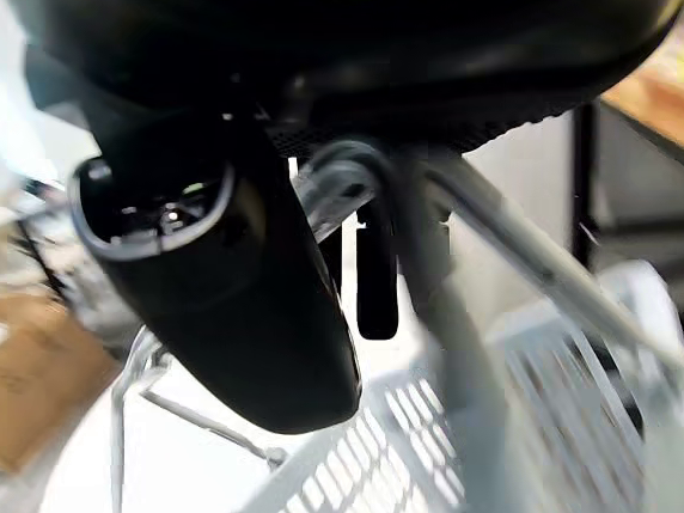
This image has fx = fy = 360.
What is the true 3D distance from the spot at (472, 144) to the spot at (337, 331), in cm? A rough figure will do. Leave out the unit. 5
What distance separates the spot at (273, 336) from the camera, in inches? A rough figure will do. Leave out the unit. 3
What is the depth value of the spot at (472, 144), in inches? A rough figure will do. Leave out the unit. 3
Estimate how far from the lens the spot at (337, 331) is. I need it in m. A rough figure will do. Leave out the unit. 0.08
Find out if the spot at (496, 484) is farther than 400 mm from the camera No
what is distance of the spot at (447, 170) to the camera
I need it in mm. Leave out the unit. 71
